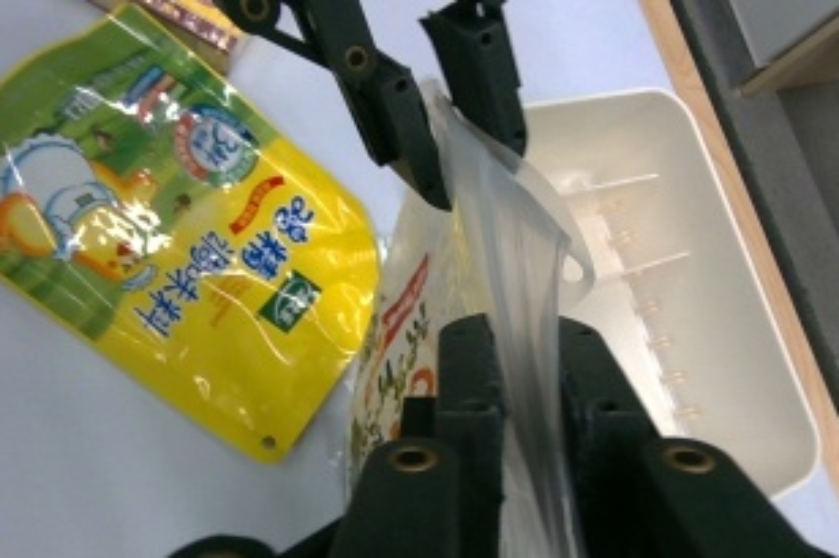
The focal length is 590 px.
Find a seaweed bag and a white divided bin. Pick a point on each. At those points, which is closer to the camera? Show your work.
Seaweed bag: at (113, 183), depth ≈ 27.6 cm
White divided bin: at (674, 306), depth ≈ 38.3 cm
Depths: 27.6 < 38.3
Answer: seaweed bag
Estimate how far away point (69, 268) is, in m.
0.270
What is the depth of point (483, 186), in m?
0.134
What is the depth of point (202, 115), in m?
0.297
